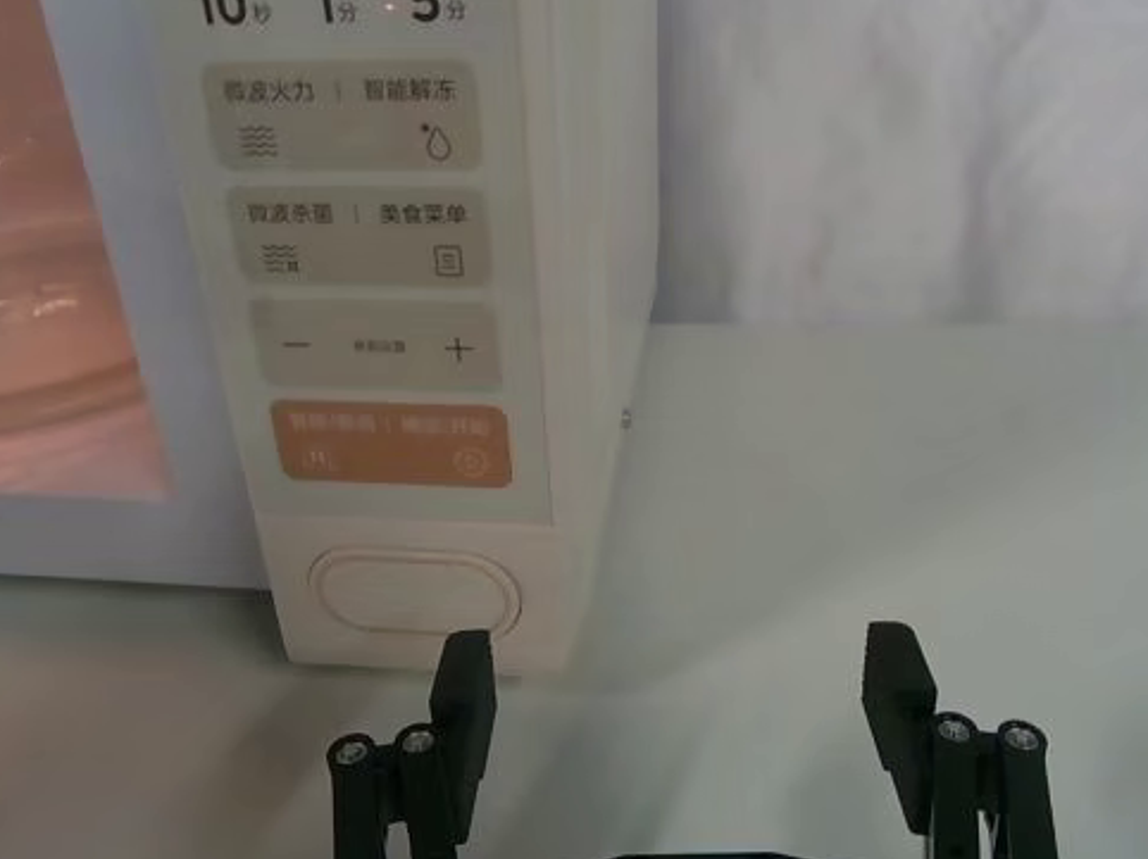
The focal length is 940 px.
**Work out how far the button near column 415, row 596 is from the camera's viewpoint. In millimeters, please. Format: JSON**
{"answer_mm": 244}

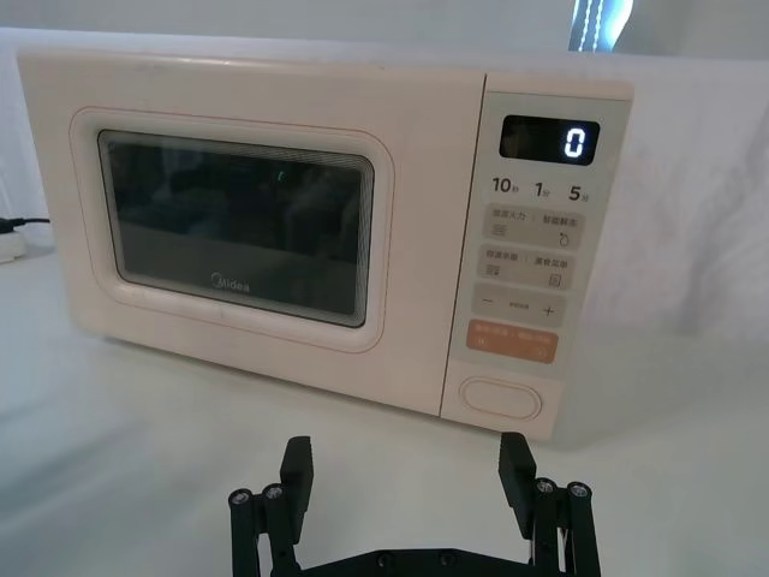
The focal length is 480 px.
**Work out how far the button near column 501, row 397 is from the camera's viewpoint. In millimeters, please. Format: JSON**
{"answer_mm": 331}

